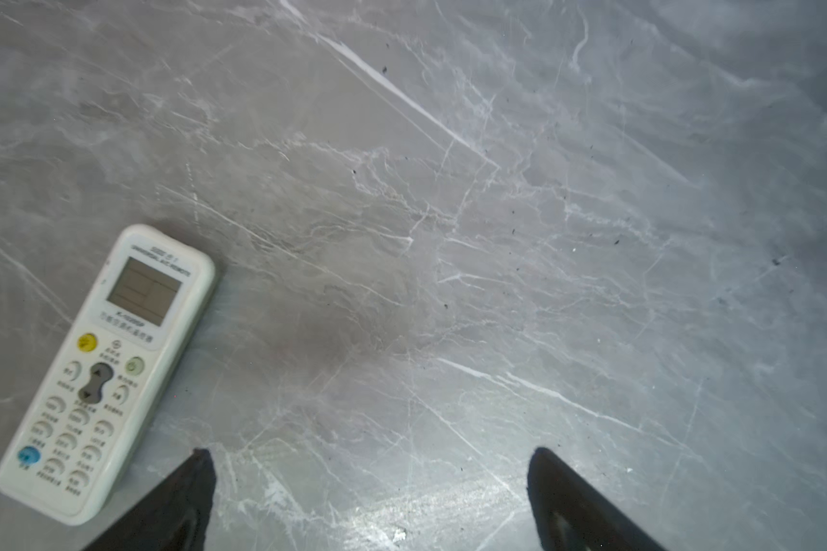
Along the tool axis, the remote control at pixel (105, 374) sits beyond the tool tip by six centimetres.
